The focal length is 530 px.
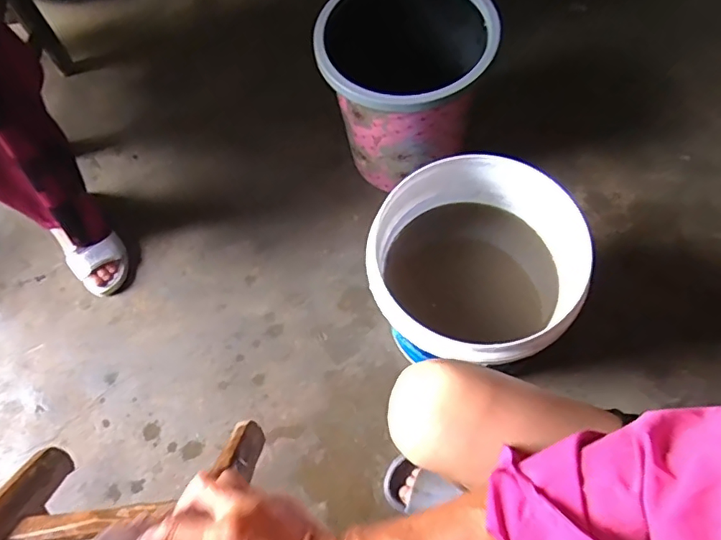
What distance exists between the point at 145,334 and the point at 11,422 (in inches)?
9.49

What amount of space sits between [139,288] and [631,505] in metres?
0.83

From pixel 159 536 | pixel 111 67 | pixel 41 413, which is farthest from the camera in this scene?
pixel 111 67

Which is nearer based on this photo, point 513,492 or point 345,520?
point 513,492

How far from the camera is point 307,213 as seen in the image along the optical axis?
1.00 m

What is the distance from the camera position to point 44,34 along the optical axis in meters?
1.04

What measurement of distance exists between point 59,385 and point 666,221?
1.06 metres

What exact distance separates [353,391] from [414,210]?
0.998 feet

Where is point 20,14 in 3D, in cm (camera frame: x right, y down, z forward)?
(-62.4, -47.0, 97.3)

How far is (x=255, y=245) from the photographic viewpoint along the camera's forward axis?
0.97 meters

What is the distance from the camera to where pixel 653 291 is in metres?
0.90

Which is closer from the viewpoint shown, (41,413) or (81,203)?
(81,203)

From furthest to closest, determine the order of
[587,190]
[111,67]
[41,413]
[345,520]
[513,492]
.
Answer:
[111,67], [587,190], [41,413], [345,520], [513,492]

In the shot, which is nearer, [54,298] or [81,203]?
[81,203]

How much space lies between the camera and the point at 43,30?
1031 millimetres

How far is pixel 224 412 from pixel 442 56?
70.7 centimetres

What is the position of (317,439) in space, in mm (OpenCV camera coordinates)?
(-65, 259, 810)

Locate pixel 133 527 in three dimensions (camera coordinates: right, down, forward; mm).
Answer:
(-172, 195, 401)

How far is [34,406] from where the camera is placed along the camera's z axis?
33.56 inches

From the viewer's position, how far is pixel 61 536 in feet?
1.59

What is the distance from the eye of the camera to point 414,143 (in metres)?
0.83

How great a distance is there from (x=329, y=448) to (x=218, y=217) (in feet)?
1.54

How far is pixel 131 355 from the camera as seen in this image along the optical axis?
88.9 cm
